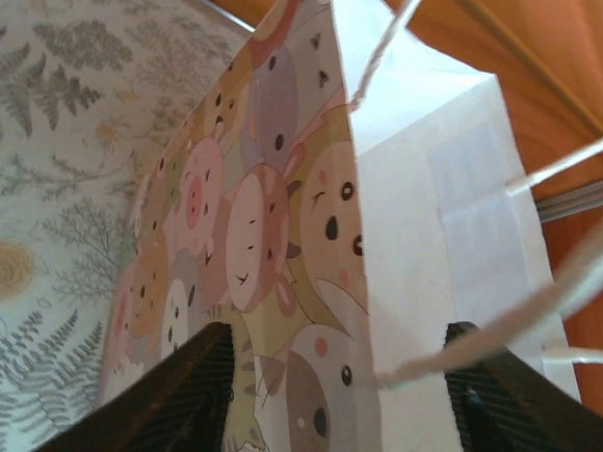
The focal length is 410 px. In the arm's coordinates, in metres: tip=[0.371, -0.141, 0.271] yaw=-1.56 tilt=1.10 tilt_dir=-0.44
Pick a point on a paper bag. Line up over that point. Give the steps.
Paper bag: at (416, 192)
Where the gripper would land: (89, 383)
Offset right in the picture ≈ 0.097 m
Offset up in the picture ≈ 0.092 m
Picture right, in the arm's axes = (cos(yaw), sin(yaw)) = (cos(-1.56), sin(-1.56)) = (0.011, -1.000)
Picture up, in the arm's axes = (-sin(yaw), cos(yaw)) = (1.000, 0.011)
Move = offset right * picture right + offset up * picture up = 0.097 * (0.011, -1.000) + 0.092 * (1.000, 0.011) = (0.093, -0.096) m
New position = tip + move = (0.371, -0.141) + (0.093, -0.096) = (0.464, -0.237) m
Length of the move = sqrt(0.093^2 + (-0.096)^2) = 0.134 m
Lined up already (within 0.02 m)? 0.134 >= 0.02, so no
